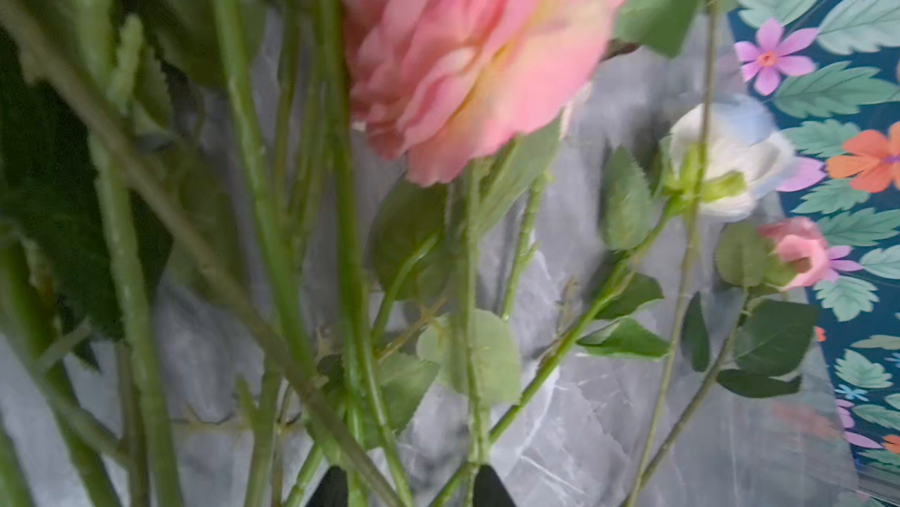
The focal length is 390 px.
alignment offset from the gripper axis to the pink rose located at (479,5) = right by 12mm, up by 96mm
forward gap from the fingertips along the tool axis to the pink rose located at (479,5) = 27mm
